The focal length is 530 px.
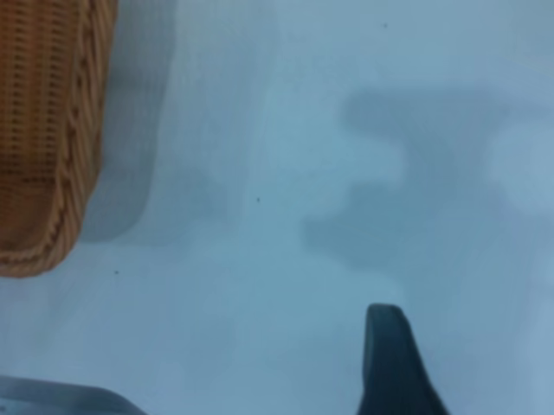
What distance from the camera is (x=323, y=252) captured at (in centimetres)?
34.8

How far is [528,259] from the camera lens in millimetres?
338

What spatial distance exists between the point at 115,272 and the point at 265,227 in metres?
0.108

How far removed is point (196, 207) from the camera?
35.1 cm

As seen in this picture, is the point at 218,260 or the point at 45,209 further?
the point at 218,260

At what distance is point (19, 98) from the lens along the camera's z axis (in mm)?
343

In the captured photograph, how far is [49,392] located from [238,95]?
0.821ft

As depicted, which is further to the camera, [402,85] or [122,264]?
[122,264]

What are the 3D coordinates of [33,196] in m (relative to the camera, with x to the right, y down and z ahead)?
(-0.153, -0.010, 0.340)

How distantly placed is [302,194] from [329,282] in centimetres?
6.2

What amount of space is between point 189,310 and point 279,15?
7.98 inches

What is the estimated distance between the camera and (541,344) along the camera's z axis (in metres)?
0.346

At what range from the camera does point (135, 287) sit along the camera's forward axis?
36.3cm

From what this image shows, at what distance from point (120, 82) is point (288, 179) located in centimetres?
12.5

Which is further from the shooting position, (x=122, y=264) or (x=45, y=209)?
(x=122, y=264)

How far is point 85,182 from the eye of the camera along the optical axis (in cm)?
26.4

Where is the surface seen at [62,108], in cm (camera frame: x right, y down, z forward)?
(-13.4, -6.6, 34.0)

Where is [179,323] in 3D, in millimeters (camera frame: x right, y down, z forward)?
(-64, 77, 364)

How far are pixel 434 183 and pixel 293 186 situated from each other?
0.089 metres

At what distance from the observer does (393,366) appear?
0.096 m

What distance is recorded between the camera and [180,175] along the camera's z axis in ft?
1.143
